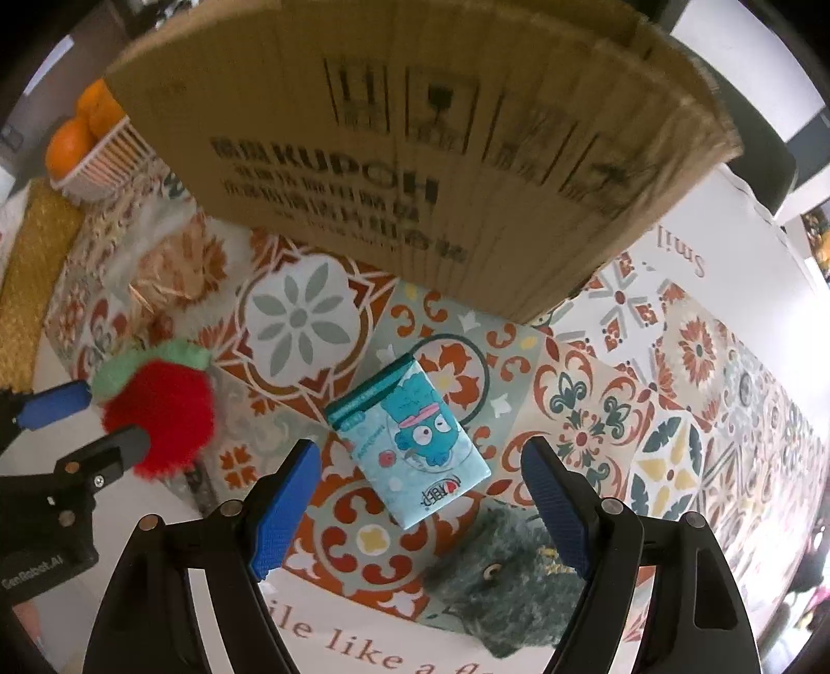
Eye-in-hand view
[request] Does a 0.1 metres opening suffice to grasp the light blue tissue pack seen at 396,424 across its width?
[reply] Yes
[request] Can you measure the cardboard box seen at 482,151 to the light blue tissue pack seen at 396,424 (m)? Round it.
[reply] 0.11 metres
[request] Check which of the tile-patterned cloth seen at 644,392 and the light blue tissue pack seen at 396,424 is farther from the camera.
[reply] The tile-patterned cloth
